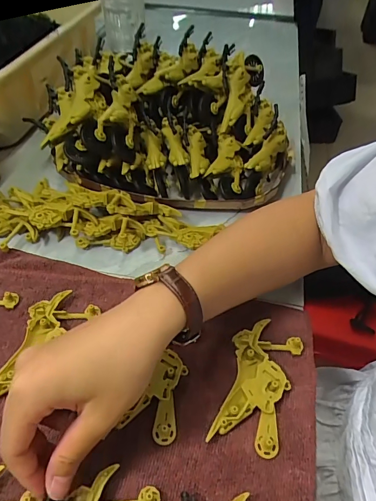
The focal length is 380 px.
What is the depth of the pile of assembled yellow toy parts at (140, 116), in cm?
46.2
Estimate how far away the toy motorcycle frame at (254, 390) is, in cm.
29.1
